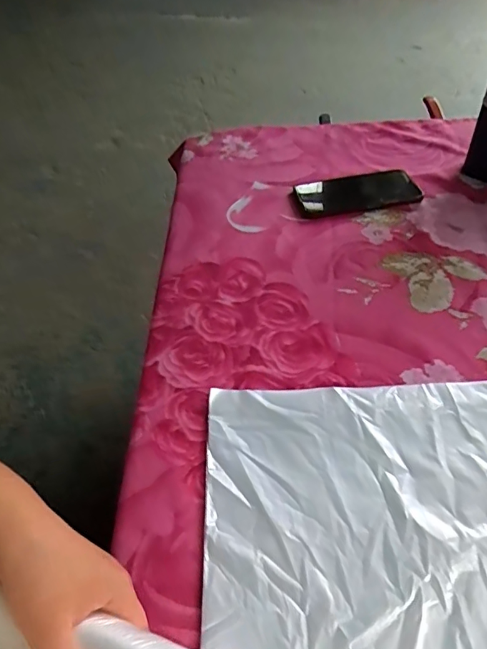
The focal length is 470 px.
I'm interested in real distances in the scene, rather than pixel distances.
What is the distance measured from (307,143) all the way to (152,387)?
1.545 feet

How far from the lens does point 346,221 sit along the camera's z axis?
0.592 meters

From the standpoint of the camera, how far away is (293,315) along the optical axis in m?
0.497

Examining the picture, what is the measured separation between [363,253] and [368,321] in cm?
10.8

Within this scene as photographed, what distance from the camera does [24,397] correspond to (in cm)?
115.7

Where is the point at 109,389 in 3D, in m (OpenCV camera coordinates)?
(-0.331, 0.160, 1.159)

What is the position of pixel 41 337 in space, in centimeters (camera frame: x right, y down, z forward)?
(-50.7, 3.2, 117.9)

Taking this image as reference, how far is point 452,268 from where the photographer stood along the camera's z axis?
53.1 cm

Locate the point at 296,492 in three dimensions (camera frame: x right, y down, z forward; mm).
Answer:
(42, 133, 372)

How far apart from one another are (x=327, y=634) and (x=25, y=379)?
3.413 feet

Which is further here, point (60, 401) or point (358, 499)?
point (60, 401)

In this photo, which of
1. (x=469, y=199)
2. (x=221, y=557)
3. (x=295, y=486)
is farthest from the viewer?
(x=469, y=199)

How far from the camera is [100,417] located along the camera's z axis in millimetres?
1123

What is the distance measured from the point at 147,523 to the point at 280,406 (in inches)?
5.77

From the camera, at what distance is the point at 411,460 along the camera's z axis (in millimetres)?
385

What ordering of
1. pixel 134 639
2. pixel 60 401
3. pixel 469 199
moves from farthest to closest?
1. pixel 60 401
2. pixel 469 199
3. pixel 134 639

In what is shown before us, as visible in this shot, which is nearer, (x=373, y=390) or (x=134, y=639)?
(x=134, y=639)

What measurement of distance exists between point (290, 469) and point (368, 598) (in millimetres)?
106

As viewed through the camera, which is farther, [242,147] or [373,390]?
[242,147]

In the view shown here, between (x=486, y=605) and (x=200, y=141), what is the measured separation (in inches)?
27.03

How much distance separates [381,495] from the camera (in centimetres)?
36.7

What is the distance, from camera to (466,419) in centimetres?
40.5

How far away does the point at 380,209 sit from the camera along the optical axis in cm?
60.6
